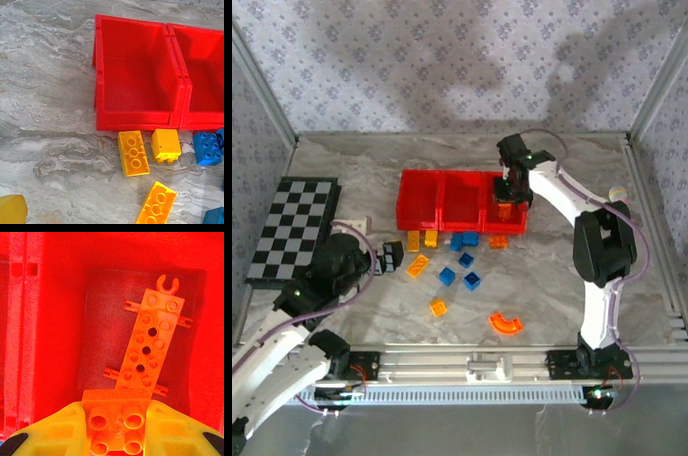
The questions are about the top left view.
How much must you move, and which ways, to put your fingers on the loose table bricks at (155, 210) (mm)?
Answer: 32 right, 131 down, 119 forward
